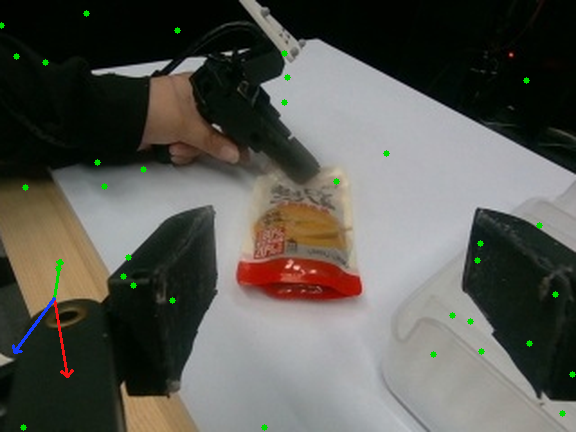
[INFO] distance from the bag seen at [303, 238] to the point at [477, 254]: 0.21 meters
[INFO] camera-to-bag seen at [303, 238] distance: 0.30 meters
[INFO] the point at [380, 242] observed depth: 0.34 meters
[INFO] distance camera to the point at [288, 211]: 0.33 meters
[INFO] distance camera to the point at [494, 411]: 0.17 meters
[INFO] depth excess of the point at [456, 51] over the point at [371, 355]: 1.46 meters
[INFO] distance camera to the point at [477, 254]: 0.10 meters
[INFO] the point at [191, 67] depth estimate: 0.57 meters
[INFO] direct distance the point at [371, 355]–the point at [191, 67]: 0.48 meters
